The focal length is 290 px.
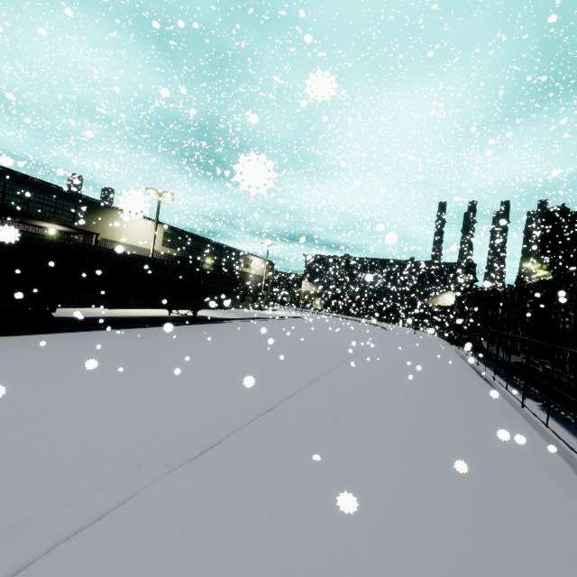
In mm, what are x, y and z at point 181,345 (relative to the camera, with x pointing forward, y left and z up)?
(12664, 4690, -2513)

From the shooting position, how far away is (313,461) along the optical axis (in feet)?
14.6

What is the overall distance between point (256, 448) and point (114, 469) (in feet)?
6.64

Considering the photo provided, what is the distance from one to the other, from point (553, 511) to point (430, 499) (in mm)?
1769

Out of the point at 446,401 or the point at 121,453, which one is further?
the point at 446,401

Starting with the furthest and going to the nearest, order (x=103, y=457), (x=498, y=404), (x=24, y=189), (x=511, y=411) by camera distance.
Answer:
1. (x=24, y=189)
2. (x=498, y=404)
3. (x=511, y=411)
4. (x=103, y=457)

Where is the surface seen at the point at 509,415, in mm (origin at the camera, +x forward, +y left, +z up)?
(8938, -6857, -3924)

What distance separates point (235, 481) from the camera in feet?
12.3

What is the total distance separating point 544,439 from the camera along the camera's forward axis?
7219mm

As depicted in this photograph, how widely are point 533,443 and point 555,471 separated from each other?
1.32m

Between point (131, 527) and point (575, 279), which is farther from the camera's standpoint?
point (575, 279)

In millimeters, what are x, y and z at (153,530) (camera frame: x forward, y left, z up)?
(2863, 1338, -2402)

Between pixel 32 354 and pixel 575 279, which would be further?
pixel 32 354

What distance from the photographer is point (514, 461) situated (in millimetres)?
5316

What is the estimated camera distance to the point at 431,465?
477cm

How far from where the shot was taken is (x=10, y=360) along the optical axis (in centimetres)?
804

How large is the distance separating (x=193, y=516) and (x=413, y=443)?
4189 millimetres

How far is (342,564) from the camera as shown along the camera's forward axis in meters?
2.75

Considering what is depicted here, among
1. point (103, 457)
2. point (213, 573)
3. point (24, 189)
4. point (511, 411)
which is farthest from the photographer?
point (24, 189)

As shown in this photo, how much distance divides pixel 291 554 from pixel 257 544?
0.35 m

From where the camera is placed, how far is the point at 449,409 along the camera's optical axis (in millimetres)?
7773

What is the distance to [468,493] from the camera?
13.5 ft

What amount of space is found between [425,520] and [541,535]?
139 centimetres
